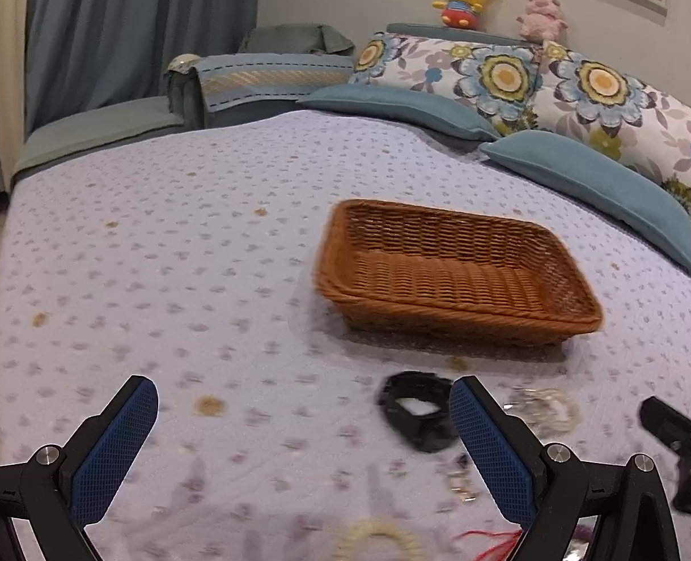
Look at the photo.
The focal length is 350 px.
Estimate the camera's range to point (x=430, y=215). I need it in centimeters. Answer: 41.5
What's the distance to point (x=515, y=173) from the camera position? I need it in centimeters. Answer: 76.4
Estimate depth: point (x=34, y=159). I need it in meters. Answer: 0.771
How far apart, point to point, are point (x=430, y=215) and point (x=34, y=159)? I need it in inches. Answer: 48.4
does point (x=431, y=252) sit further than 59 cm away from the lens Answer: nope
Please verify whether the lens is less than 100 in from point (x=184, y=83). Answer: yep
